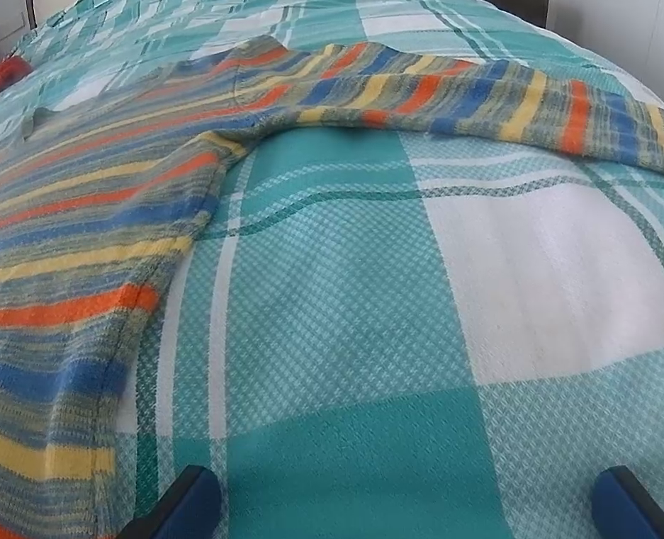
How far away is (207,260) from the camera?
137 mm

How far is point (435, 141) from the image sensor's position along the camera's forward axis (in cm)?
17.7

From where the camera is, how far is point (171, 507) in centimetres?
7.2

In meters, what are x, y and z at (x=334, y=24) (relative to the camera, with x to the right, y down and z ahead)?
(-0.007, -0.245, 0.384)

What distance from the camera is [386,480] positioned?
0.266 feet

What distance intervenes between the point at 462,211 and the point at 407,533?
0.103m

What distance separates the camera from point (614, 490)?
66 mm

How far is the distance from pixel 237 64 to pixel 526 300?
0.274 m

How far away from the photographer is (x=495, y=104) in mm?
198

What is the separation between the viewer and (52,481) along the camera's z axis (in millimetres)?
84

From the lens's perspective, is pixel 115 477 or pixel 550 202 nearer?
pixel 115 477

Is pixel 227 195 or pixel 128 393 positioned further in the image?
pixel 227 195

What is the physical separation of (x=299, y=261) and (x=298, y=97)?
130 mm

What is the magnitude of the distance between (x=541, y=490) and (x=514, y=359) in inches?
1.35

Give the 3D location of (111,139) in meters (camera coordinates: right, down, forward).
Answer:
(-0.142, -0.087, 0.245)

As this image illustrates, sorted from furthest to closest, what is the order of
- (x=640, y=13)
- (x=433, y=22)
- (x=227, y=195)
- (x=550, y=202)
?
(x=640, y=13)
(x=433, y=22)
(x=227, y=195)
(x=550, y=202)

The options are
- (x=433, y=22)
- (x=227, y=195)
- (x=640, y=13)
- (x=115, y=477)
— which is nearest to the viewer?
(x=115, y=477)

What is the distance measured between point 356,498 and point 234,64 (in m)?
0.303

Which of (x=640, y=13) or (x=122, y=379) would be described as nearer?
(x=122, y=379)

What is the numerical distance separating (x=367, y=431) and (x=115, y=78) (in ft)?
1.477

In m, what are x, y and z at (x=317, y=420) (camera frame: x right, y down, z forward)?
(-0.004, 0.033, 0.093)

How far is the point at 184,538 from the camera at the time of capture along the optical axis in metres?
0.071

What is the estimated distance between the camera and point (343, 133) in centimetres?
18.7
